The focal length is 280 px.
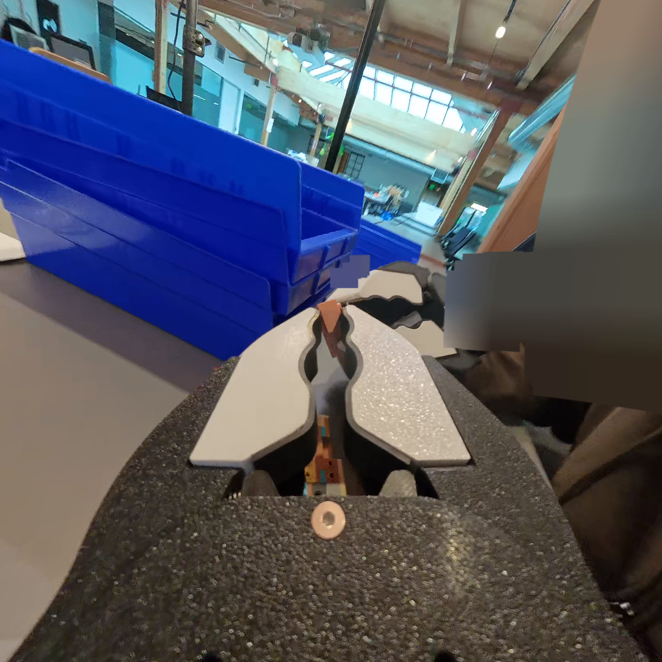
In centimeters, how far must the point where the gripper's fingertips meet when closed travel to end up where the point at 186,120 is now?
15.4

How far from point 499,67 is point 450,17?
1135 mm

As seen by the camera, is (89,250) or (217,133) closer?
(217,133)

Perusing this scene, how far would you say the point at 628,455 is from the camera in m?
0.22

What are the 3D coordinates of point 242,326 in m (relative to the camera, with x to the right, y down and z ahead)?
(-0.074, -0.004, 0.231)

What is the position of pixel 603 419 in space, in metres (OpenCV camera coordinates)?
(0.255, 0.083, 0.260)

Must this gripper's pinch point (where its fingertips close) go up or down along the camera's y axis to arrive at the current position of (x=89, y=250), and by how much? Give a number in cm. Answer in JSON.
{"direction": "up", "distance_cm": 6.2}

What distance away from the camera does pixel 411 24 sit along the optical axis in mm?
4277

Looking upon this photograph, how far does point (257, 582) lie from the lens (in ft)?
0.14

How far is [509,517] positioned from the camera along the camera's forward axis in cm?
5.4

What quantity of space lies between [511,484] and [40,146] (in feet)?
1.16

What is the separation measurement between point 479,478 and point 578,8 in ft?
16.00

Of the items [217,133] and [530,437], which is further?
[530,437]

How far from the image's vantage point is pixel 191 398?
7.9 centimetres

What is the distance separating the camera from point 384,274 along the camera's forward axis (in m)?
0.19

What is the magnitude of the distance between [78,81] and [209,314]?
173 mm

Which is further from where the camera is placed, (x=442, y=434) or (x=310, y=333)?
(x=310, y=333)

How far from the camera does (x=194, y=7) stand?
1.727 feet

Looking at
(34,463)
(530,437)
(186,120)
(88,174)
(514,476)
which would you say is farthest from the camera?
(530,437)

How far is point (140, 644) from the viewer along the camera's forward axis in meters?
0.04

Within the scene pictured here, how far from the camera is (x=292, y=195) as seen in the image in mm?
174

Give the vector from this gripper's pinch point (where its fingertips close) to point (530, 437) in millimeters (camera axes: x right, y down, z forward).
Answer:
(231, 133, 177)

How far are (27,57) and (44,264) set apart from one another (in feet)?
0.56

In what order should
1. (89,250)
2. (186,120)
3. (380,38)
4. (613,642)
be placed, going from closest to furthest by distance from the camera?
1. (613,642)
2. (186,120)
3. (89,250)
4. (380,38)

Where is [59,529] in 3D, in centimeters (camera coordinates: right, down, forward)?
(-12.9, 9.4, 13.2)

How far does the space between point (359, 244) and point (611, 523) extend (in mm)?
725

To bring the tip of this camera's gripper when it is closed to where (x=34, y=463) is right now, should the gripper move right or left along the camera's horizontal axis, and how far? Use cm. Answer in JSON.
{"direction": "left", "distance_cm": 15.9}
